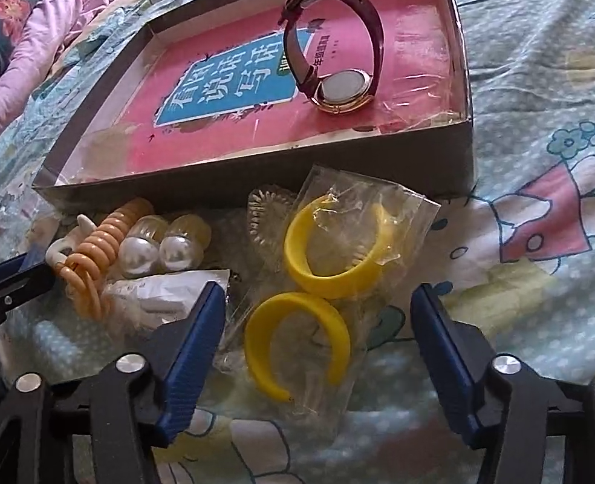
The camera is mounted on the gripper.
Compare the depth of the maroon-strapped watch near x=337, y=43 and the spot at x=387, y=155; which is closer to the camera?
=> It's the spot at x=387, y=155.
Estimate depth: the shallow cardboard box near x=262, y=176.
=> Its depth is about 6.0 in.
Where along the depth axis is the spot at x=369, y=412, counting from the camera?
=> 4.3 in from the camera.
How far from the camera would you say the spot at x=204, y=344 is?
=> It's 3.9 in away.
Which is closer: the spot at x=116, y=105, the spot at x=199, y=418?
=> The spot at x=199, y=418, by the look of it.
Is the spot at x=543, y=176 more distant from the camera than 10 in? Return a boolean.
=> False
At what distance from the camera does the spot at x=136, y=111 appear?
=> 11.7 in.
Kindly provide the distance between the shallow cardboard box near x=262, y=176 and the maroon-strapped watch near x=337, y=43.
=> Best guess: 5.1 in.
